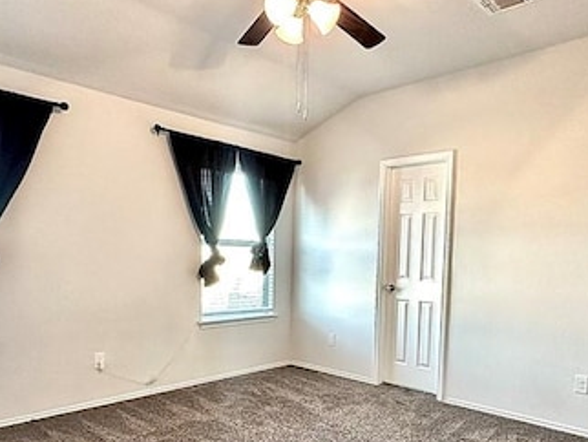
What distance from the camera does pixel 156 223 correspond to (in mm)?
4156

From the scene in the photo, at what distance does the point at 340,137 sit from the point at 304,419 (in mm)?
2765

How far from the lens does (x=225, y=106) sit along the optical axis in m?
4.47

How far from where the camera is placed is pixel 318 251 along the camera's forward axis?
5.02 m

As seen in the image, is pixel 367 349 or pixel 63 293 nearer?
pixel 63 293

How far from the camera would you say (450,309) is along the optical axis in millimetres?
3888

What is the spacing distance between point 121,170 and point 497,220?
299cm

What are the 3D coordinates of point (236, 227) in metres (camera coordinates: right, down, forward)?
(-0.55, 0.10, 4.77)

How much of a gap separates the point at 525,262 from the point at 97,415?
3.41 meters

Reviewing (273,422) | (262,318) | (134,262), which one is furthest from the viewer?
(262,318)

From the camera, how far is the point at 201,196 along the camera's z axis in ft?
14.4

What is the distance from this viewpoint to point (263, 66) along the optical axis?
4087 mm

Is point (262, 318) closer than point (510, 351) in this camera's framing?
No

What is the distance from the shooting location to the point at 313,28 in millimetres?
3677

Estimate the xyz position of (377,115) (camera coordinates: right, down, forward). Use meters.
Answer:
(0.79, -0.94, 4.62)

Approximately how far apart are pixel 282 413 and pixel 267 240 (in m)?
1.94

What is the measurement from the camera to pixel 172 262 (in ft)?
14.0

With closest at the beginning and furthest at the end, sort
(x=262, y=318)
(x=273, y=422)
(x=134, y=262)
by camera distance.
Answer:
1. (x=273, y=422)
2. (x=134, y=262)
3. (x=262, y=318)

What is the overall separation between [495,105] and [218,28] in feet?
6.95

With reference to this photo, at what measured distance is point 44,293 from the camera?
3515 mm

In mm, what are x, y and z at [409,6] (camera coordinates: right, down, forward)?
(751, -1325, 3238)

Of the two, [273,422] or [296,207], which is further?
[296,207]

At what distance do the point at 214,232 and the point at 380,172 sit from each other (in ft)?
5.36
